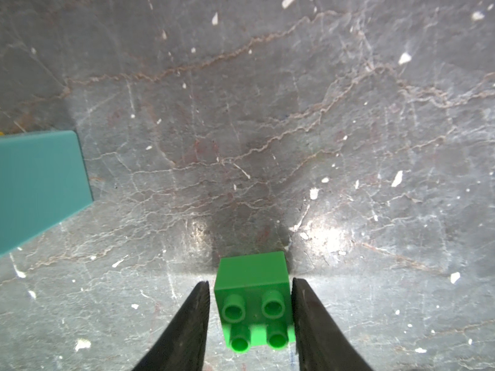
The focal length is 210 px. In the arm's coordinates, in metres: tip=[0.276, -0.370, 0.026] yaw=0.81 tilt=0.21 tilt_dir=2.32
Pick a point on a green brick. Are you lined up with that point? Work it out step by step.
Green brick: at (252, 287)
Spot straight below the gripper: (251, 294)
Offset right in the picture ≈ 0.000 m
Offset up in the picture ≈ 0.013 m
Picture right, in the arm's axes = (cos(yaw), sin(yaw)) = (cos(0.81), sin(0.81)) = (0.689, 0.724)
Picture up, in the arm's axes = (-sin(yaw), cos(yaw)) = (-0.724, 0.689)
Move = offset right × picture right + offset up × picture up = 0.000 × (0.689, 0.724) + 0.013 × (-0.724, 0.689) = (-0.009, 0.009) m
Goal = tip + move = (0.276, -0.370) + (-0.009, 0.009) = (0.267, -0.361) m
Length of the move = √((-0.009)² + 0.009²) = 0.013 m
Lined up (within 0.02 m)? 0.013 < 0.02, so yes
